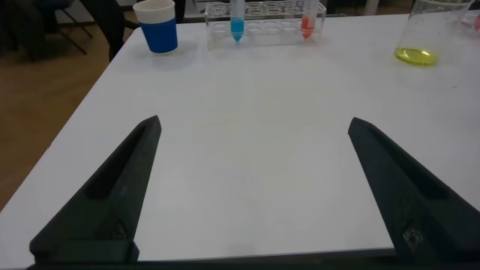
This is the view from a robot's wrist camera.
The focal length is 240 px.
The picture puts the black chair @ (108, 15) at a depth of 32 in.
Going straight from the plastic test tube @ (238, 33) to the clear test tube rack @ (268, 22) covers 4 in.
